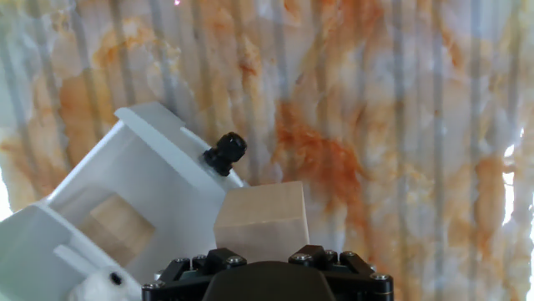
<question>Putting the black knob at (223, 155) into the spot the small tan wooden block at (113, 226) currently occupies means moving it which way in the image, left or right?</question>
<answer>left</answer>
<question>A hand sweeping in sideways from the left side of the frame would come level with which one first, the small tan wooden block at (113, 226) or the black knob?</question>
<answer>the small tan wooden block</answer>
